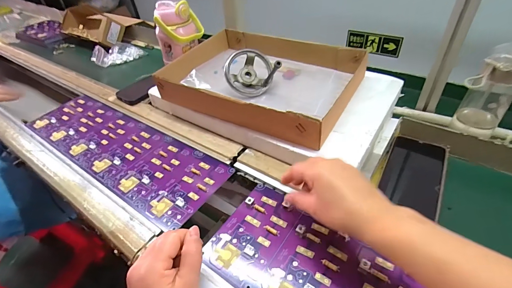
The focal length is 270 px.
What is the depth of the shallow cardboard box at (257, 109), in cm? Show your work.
Edges: (156, 72), (333, 128)
Physical size ≈ 36.8 cm
Apparent size = √((333 − 156)² + (128 − 72)²) = 186 px
Depth = focal length × physical size ÷ apparent size = 270 × 36.8 ÷ 186 = 53.4 cm
